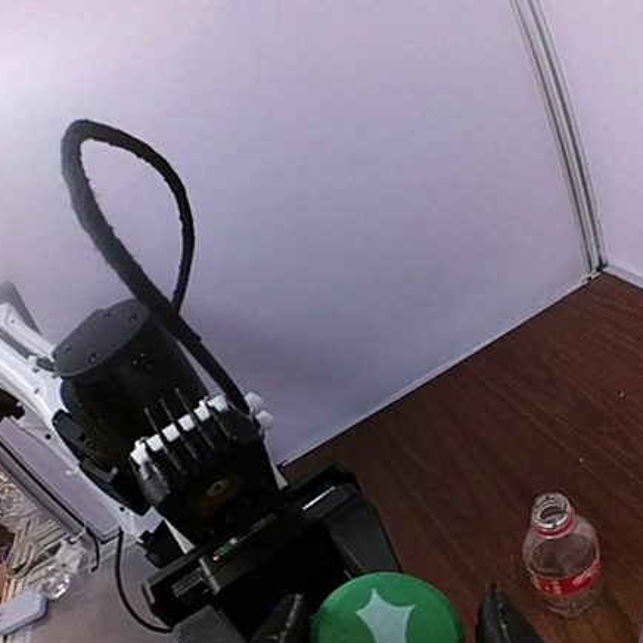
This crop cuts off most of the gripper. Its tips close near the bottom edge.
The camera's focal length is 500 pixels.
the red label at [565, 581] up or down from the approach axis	down
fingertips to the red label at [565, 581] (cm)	31
